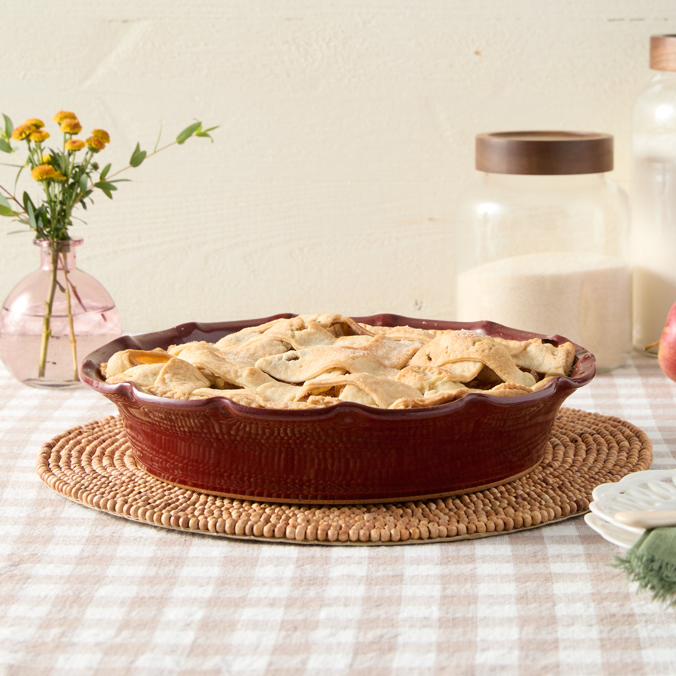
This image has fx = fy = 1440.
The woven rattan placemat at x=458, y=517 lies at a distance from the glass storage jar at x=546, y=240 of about 37.9cm.
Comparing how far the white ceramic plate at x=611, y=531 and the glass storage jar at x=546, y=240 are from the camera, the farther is the glass storage jar.
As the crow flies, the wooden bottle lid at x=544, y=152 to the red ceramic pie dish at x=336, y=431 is 38.0cm.
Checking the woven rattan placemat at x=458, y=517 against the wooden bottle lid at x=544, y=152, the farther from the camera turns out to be the wooden bottle lid.
